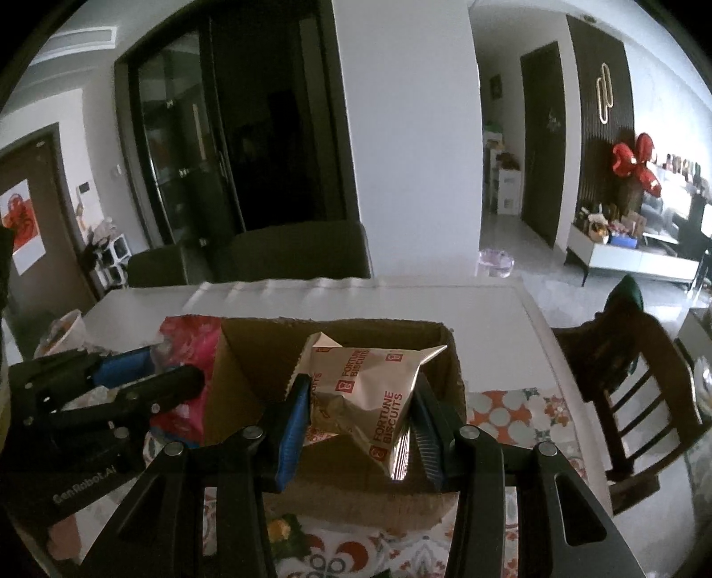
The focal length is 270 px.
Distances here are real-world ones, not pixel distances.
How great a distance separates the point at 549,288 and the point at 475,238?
95.3cm

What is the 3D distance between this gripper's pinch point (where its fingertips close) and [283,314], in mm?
420

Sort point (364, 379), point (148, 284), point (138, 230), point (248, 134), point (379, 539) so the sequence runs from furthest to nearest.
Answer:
point (138, 230) > point (248, 134) > point (148, 284) > point (379, 539) > point (364, 379)

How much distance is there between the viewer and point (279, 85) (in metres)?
1.048

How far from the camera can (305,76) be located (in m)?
1.005

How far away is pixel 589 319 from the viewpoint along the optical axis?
1352 mm

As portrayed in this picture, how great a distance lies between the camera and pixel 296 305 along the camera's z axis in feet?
1.765

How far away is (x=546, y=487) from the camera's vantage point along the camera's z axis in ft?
0.149

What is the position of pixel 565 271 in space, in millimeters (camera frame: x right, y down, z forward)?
(1737, -291, 1840)

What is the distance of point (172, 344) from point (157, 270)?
0.815 meters

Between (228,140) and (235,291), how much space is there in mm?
1169

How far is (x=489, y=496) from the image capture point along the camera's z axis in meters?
0.047

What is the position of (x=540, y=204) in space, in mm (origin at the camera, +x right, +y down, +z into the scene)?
(1917, -1081, 2319)

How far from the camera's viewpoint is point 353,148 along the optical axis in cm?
107.8

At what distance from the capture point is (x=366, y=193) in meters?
1.201

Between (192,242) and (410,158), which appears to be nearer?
(410,158)

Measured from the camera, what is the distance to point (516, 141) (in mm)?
2525

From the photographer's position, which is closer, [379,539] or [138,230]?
[379,539]

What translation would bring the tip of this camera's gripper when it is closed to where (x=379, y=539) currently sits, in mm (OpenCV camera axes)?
(18, 191, 65)

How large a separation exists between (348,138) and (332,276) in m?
0.793

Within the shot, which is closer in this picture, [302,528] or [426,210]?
[302,528]

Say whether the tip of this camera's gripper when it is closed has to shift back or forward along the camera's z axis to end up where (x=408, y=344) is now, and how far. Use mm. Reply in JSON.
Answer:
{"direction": "forward", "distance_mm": 106}

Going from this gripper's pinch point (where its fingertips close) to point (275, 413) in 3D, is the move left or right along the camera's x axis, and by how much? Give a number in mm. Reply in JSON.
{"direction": "left", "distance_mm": 30}

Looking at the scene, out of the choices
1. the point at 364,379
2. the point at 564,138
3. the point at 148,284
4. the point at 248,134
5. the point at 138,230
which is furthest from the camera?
the point at 564,138

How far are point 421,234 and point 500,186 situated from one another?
7.460ft

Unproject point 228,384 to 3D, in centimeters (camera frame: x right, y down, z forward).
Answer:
(-14.7, 8.8, 27.2)

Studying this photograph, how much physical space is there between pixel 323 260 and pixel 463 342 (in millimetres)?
367
